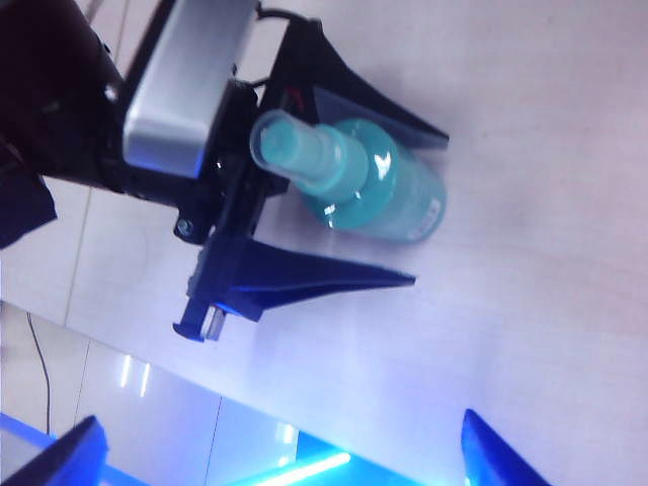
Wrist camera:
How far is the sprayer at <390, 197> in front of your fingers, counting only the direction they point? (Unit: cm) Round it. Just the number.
10
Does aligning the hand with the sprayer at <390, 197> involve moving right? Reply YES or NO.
YES
